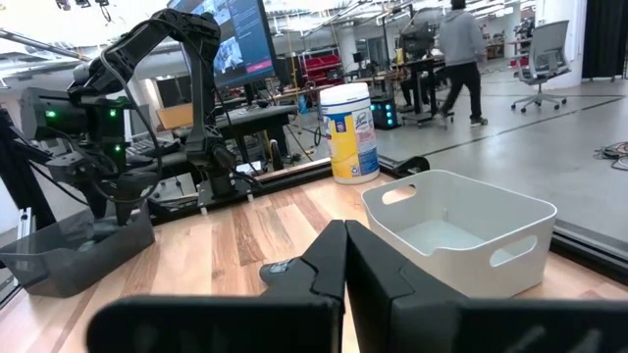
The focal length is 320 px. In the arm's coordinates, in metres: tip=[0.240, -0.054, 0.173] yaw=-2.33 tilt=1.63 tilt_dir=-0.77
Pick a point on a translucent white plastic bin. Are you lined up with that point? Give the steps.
Translucent white plastic bin: pixel (467, 228)
Spot straight below the gripper: below the picture
Gap right in the picture ≈ 0.171 m
Gap up in the picture ≈ 0.298 m
Picture right, in the arm's axes = (cos(yaw), sin(yaw)) = (cos(-2.33), sin(-2.33)) = (-0.688, -0.725)
Picture up, in the arm's axes = (-sin(yaw), cos(yaw)) = (0.725, -0.688)
Move = gap right * picture right + gap up * picture up = 0.171 * (-0.688, -0.725) + 0.298 * (0.725, -0.688) = (0.098, -0.329) m
Goal = tip + move = (0.240, -0.054) + (0.098, -0.329) = (0.338, -0.383) m
Length of the move = sqrt(0.098^2 + (-0.329)^2) = 0.343 m
Lined up (within 0.02 m)? 0.343 >= 0.02, so no
